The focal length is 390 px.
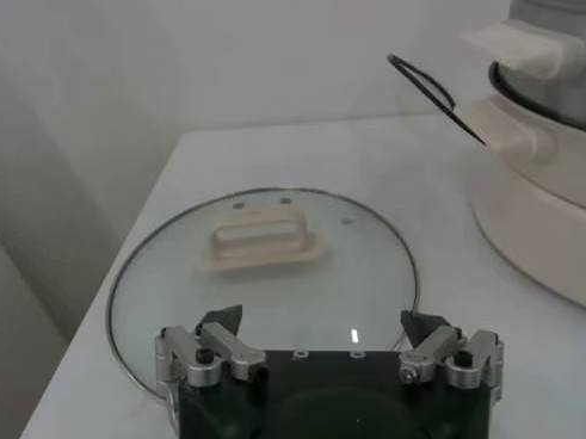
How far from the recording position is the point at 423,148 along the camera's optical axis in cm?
54.3

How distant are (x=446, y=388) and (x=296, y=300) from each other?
210mm

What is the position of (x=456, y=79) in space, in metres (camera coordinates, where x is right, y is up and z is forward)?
(0.254, 0.217, 0.602)

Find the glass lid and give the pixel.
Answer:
[265,269]

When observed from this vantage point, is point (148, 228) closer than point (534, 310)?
No

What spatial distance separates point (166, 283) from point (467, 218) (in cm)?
31.8

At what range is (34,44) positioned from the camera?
0.570 meters

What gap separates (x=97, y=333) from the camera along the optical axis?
0.340m

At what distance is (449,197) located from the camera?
45.3 cm

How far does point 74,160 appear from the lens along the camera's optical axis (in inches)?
26.77

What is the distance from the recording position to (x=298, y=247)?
0.351 meters

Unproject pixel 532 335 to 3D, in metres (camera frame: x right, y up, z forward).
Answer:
(0.191, -0.092, 0.305)

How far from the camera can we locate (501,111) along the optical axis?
31.4 cm

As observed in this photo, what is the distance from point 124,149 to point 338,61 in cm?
38.1

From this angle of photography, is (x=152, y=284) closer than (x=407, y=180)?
Yes

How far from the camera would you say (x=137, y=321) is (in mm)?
341

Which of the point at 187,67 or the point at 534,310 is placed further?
the point at 187,67

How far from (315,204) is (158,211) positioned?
190mm
